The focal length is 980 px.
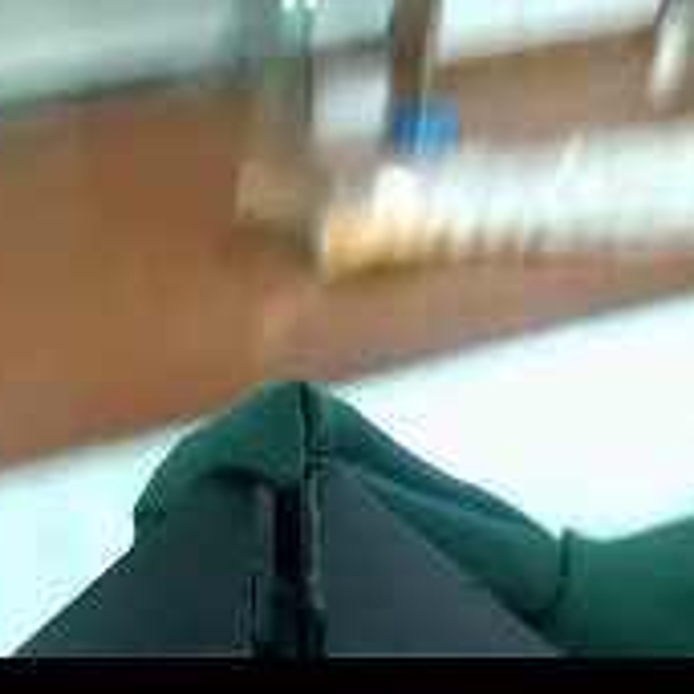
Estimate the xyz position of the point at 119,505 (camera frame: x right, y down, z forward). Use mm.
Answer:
(-197, 138, 840)

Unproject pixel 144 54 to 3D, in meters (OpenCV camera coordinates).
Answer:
(-0.314, -0.454, 1.492)

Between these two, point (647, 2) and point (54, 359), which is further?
point (647, 2)

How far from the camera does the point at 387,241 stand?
3.752 feet

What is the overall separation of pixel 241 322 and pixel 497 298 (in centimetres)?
28.2

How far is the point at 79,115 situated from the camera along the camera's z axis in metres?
1.324

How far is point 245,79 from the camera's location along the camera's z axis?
56.14 inches

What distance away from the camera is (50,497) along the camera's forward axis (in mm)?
842

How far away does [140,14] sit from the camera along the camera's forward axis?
147.5 centimetres

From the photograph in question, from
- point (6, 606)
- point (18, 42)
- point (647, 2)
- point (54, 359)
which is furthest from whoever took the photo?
point (647, 2)

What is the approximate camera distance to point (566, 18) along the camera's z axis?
173.2 centimetres

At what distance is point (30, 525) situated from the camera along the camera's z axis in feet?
2.686

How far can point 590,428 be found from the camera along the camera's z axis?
943mm

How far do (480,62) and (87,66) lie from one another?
1.987 feet

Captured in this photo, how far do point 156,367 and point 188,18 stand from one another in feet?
2.496

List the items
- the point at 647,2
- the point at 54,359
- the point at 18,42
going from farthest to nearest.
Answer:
the point at 647,2, the point at 18,42, the point at 54,359

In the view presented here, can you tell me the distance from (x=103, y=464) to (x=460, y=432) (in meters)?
0.332

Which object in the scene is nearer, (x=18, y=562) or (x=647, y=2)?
(x=18, y=562)

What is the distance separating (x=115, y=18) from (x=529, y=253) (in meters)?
0.757

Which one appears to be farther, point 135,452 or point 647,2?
point 647,2

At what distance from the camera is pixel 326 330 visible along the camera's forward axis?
1021 millimetres

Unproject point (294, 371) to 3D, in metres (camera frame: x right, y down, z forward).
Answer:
(-0.053, 0.024, 0.976)

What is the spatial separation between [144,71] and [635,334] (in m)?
0.843
